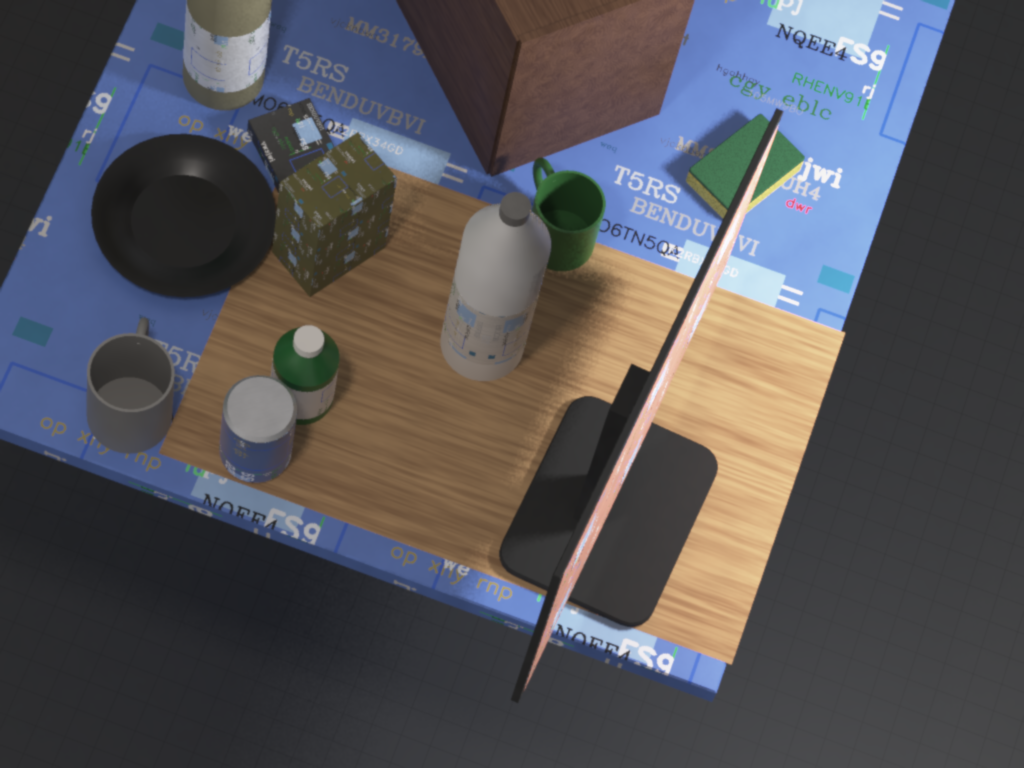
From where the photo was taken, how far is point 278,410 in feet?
11.40

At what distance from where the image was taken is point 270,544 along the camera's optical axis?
14.280 ft

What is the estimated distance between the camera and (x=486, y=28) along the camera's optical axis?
3.56 m

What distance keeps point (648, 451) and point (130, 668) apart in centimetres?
93.5

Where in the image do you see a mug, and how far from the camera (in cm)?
[568,214], 372.4 cm

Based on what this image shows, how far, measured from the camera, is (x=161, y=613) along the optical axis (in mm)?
4298

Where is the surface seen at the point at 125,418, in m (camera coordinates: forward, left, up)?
(3.476, 0.386, -0.034)

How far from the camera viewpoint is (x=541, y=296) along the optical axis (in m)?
3.68

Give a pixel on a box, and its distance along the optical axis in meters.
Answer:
[333,214], 3.518 meters

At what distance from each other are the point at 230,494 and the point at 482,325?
1.020 feet

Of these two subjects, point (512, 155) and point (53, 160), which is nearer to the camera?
point (512, 155)

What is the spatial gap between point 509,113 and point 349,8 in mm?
289

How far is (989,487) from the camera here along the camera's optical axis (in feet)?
14.76

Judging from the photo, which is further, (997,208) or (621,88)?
(997,208)

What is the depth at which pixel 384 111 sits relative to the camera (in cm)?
375.7

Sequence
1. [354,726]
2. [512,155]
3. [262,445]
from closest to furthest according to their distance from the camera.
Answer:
1. [262,445]
2. [512,155]
3. [354,726]

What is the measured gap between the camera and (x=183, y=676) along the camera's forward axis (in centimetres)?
426.7

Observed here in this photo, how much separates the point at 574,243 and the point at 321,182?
0.941 feet

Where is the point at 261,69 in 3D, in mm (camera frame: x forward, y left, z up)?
(3702, 266, 334)
